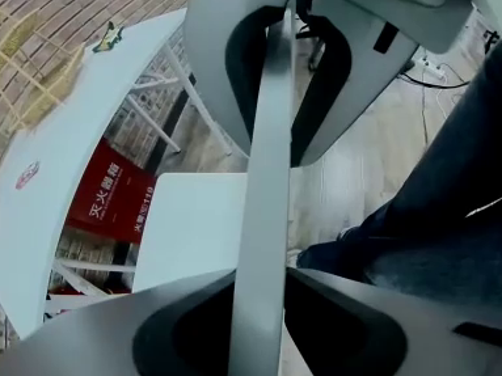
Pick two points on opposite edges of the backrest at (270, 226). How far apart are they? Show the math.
Actual size ≈ 1.8 cm
Opposite edges: (243, 225), (287, 228)
Apparent size = √((287 - 243)² + (228 - 225)²) = 44 px
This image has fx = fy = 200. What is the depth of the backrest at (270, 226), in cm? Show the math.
Distance = focal length · actual size / apparent size = 200 · 1.8 / 44 = 8.2 cm
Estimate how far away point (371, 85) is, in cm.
8.1
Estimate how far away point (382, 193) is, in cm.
83.9
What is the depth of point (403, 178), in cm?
84.6
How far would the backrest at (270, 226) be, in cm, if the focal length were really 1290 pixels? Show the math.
Distance = focal length · actual size / apparent size = 1290 · 1.8 / 44 = 52.8 cm
